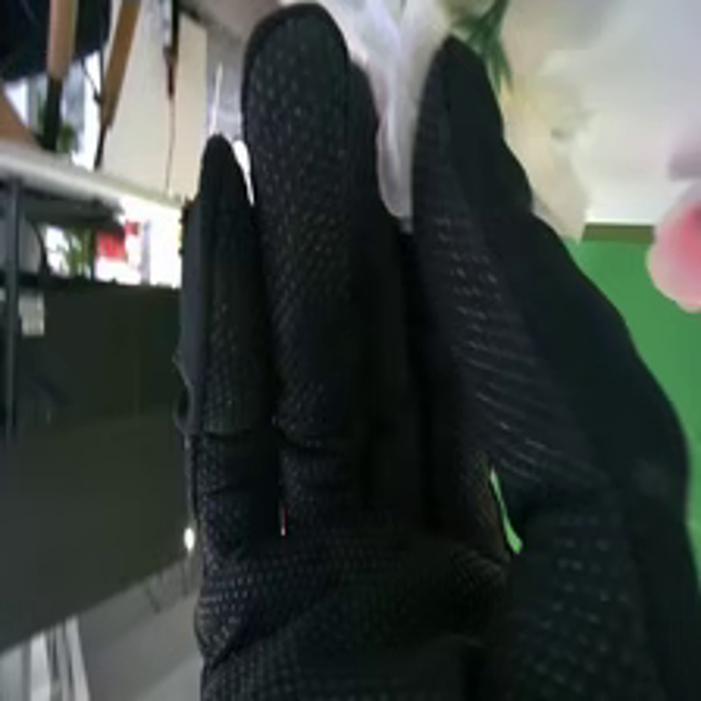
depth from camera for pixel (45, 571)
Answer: 23.9 in
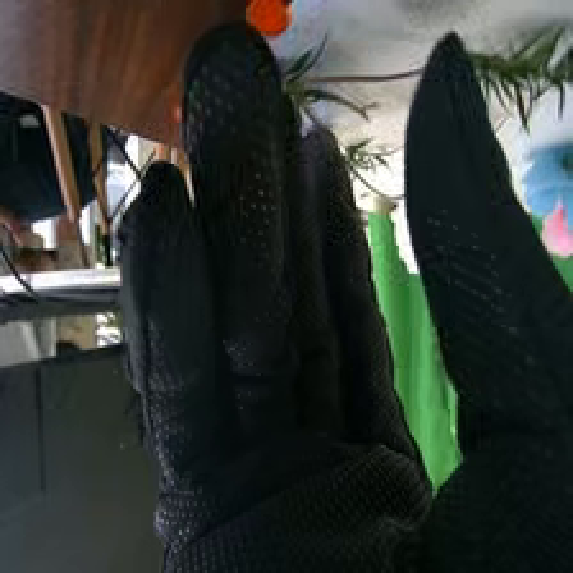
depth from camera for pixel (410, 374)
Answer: 52.5 in
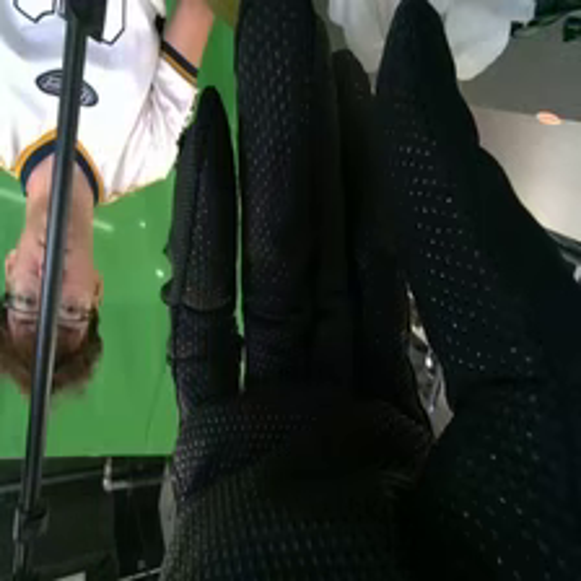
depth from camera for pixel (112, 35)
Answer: 23.0 in
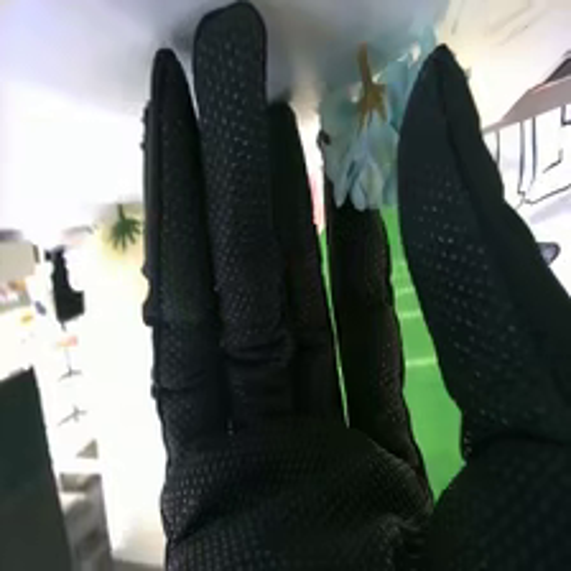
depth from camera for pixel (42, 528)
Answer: 28.5 in
